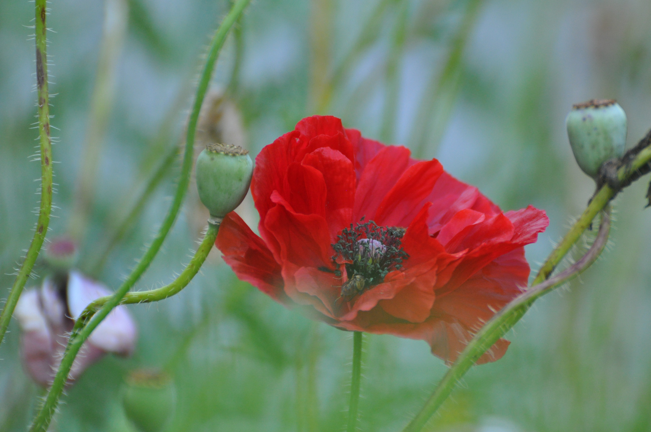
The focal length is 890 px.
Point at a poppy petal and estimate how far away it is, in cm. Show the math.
Position in the image: (334, 186)
Endpoints: (327, 147), (335, 240)
Apparent size = sqrt((335 - 327)^2 + (240 - 147)^2) = 93 px
Physical size ≈ 2.3 cm
Depth = focal length * physical size / apparent size = 890 * 2.3 / 93 = 22.0 cm
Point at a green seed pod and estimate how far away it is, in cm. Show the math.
Position in the image: (596, 133)
Endpoints: (590, 176), (601, 99)
Apparent size = sqrt((601 - 590)^2 + (176 - 99)^2) = 78 px
Physical size ≈ 1.7 cm
Depth = focal length * physical size / apparent size = 890 * 1.7 / 78 = 19.4 cm
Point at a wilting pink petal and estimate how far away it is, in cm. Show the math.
Position in the image: (111, 325)
Endpoints: (69, 275), (131, 352)
Apparent size = sqrt((131 - 69)^2 + (352 - 275)^2) = 99 px
Physical size ≈ 2.9 cm
Depth = focal length * physical size / apparent size = 890 * 2.9 / 99 = 26.1 cm
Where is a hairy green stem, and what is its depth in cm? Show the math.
Position in the image: (157, 291)
Endpoints: (72, 332), (218, 229)
Apparent size = sqrt((218 - 72)^2 + (332 - 229)^2) = 179 px
Physical size ≈ 3.9 cm
Depth = focal length * physical size / apparent size = 890 * 3.9 / 179 = 19.4 cm
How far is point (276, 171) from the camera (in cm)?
21.3
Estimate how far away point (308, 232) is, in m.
0.22
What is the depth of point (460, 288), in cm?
22.4
